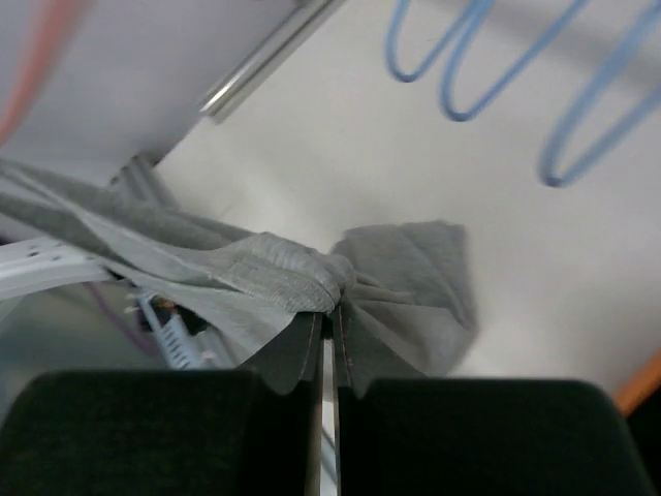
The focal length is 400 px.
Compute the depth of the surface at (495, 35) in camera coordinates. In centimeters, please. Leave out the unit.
52.9
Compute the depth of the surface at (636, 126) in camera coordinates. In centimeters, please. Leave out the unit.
41.7
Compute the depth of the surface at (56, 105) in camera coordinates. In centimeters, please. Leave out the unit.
62.7
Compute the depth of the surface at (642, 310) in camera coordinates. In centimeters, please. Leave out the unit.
35.9
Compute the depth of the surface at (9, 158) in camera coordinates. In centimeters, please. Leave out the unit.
63.6
